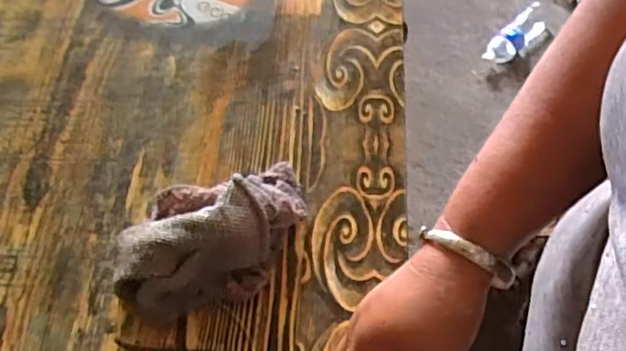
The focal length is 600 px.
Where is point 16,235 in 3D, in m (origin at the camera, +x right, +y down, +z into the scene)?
(-0.225, 0.046, 0.457)

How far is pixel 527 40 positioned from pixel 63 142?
4.188 feet

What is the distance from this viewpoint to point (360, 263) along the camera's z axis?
434mm

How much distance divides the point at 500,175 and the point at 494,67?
1236mm

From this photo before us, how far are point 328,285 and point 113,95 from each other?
0.835ft

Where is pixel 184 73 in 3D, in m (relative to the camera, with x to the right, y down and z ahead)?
(-0.113, -0.090, 0.532)

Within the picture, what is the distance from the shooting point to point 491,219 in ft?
1.050

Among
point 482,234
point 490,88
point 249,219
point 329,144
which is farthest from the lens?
point 490,88

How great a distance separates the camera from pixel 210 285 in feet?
1.343

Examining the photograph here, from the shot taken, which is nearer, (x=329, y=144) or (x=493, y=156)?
(x=493, y=156)

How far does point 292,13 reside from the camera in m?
0.566

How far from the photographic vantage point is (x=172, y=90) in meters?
0.524

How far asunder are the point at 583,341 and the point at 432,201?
110.9cm

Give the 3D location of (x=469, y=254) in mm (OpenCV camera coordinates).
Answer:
(84, 42, 321)

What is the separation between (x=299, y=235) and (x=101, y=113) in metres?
0.207

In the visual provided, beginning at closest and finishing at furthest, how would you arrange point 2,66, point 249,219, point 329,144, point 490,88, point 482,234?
point 482,234
point 249,219
point 329,144
point 2,66
point 490,88

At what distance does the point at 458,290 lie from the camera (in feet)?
1.040

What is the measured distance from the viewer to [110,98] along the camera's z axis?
1.709 ft

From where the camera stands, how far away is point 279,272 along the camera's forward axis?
428mm

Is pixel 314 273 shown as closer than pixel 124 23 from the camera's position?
Yes

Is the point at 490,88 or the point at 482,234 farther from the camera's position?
the point at 490,88

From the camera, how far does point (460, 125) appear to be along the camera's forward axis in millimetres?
1430

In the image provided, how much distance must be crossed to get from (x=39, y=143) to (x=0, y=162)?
0.033 m
